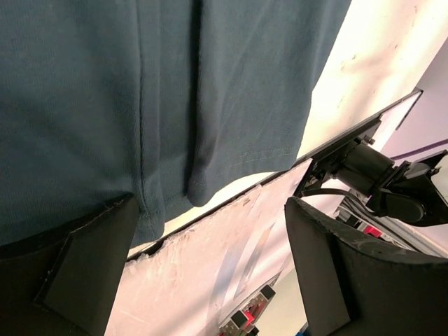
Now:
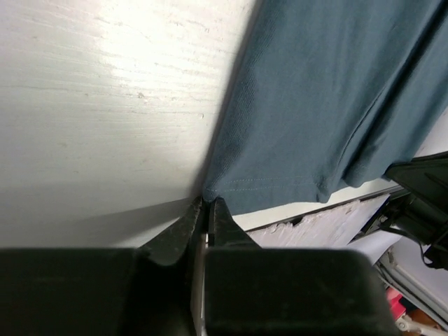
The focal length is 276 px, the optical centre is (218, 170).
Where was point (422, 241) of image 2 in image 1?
[363, 193]
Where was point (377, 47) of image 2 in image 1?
[76, 59]
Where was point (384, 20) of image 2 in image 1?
[38, 19]
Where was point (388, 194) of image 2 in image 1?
[310, 159]
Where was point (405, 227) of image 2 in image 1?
[346, 181]
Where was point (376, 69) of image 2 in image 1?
[110, 84]
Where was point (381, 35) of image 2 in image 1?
[63, 40]
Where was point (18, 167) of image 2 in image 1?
out of view
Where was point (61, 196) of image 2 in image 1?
out of view
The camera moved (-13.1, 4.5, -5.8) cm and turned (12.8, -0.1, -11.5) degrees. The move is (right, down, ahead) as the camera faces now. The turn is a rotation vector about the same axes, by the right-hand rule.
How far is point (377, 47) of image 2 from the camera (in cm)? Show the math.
Match in image 1: (76, 59)
Lens distortion: small
Without the rotation = (76, 59) rotated by (-12.8, 0.1, 11.5) degrees = (104, 102)
Shift in x = 104 − 377 = -273 px
Pixels from centre = 104 − 218 = -114 px
Depth = (focal length × move right − pixels from centre × move ahead) / shift = (276 × (-13.1) − (-114) × (-5.8)) / (-273) = (-3615.6 − 661.2) / (-273) = -4276.8 / (-273) = 15.7 cm
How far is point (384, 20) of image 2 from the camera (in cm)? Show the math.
Match in image 1: (38, 19)
Lens distortion: small
Without the rotation = (38, 19) rotated by (-12.8, 0.1, 11.5) degrees = (81, 63)
Shift in x = 81 − 384 = -303 px
Pixels from centre = 81 − 218 = -137 px
Depth = (focal length × move right − pixels from centre × move ahead) / shift = (276 × (-13.1) − (-137) × (-5.8)) / (-303) = (-3615.6 − 794.6) / (-303) = -4410.2 / (-303) = 14.6 cm
